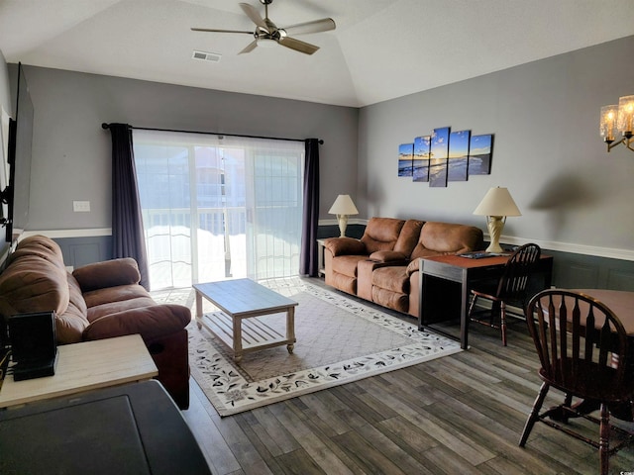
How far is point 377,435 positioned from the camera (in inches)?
87.7

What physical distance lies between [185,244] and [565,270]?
438cm

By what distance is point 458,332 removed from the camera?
3.80m

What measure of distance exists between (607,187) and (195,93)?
465cm

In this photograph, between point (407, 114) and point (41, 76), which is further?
point (407, 114)

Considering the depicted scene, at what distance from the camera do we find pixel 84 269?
3.68 metres

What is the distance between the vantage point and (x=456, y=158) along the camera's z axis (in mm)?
4828

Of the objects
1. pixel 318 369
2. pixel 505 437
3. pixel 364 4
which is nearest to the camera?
pixel 505 437

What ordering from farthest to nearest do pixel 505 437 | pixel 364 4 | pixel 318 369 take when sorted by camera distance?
pixel 364 4 > pixel 318 369 > pixel 505 437

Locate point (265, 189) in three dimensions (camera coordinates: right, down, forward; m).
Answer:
(-0.73, -0.69, 5.73)

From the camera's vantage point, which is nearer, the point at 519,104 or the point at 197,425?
the point at 197,425

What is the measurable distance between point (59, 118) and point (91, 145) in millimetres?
411

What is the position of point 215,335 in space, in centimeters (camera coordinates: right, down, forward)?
(-86, 84, 342)

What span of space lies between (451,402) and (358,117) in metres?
4.91

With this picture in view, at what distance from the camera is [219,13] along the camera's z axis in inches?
159

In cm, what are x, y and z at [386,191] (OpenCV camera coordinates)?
(104, -68, 597)

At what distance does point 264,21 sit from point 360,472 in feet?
10.8

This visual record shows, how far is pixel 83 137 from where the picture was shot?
4.62 meters

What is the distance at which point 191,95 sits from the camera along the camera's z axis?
5.15m

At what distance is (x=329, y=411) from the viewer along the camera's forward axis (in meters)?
2.48

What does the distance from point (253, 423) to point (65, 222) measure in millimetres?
3608

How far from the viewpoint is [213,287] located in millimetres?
3865

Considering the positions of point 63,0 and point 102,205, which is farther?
point 102,205
